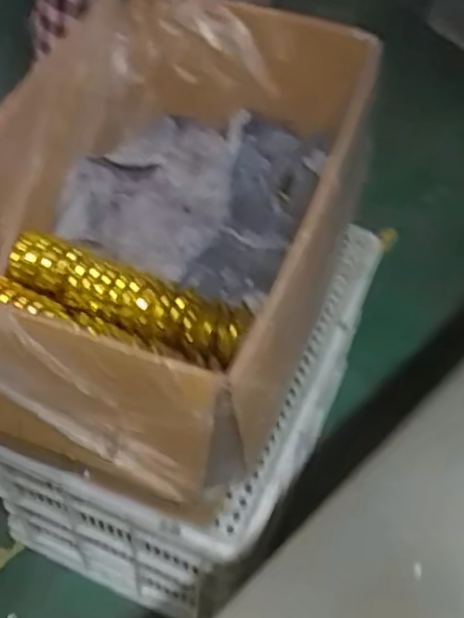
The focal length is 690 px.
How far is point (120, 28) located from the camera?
3.577ft

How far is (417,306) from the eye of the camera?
181.1cm

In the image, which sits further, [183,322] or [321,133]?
[321,133]

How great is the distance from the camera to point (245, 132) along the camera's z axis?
116.5 centimetres

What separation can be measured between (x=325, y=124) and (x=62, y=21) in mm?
550

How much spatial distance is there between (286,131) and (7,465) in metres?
0.67

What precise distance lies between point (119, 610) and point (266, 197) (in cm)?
77.4

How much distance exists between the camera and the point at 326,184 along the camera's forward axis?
82.7 centimetres

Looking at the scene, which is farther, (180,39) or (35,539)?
(35,539)

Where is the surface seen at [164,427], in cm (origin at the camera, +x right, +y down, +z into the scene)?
(-6.8, 11.8, 68.5)

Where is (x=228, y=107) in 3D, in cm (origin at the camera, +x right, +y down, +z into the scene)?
(-0.7, -31.1, 109.3)

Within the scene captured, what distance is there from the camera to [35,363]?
2.237ft

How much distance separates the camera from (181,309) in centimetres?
92.0

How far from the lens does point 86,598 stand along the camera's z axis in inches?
48.65

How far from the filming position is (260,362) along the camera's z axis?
664mm

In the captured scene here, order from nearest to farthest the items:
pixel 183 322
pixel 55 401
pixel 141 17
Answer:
pixel 55 401
pixel 183 322
pixel 141 17

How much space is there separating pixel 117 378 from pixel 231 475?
0.18 metres

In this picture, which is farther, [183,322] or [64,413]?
[183,322]

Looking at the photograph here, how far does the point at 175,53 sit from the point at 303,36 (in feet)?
0.63

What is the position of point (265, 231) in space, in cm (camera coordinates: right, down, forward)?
(5.2, -12.1, 110.4)

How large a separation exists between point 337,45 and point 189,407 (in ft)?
2.03

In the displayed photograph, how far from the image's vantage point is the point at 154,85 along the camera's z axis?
1109 mm

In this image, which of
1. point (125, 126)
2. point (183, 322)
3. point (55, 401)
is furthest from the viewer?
point (125, 126)
